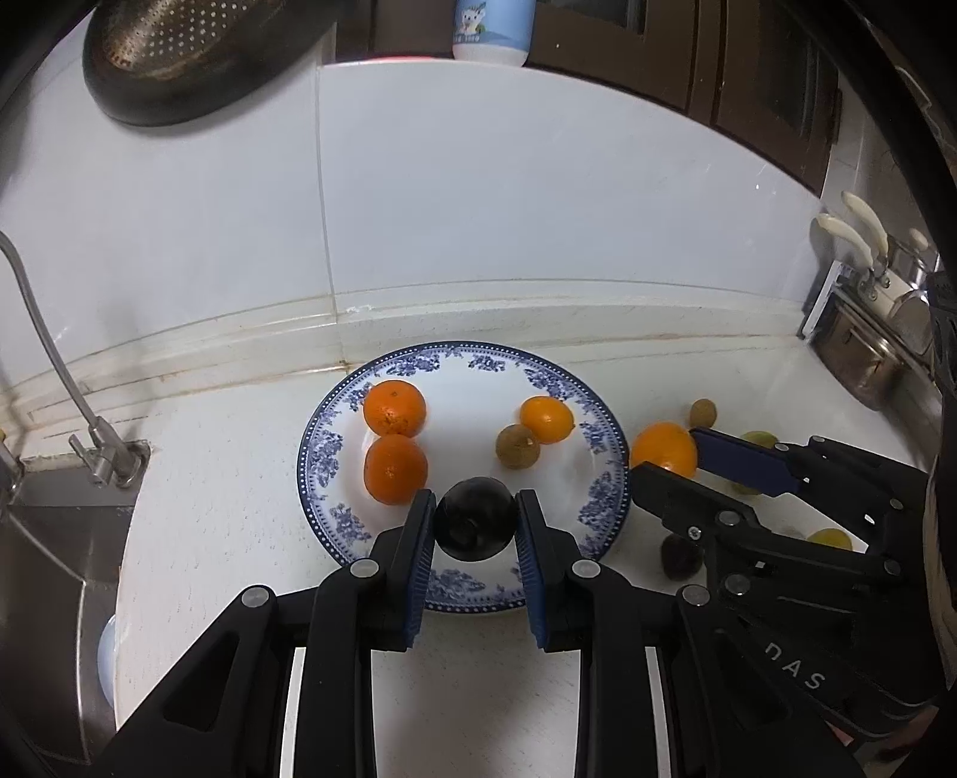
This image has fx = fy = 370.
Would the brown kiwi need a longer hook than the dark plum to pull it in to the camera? Yes.
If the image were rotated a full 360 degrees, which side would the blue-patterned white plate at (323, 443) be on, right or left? Left.
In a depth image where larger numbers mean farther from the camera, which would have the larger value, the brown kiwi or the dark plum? The brown kiwi.
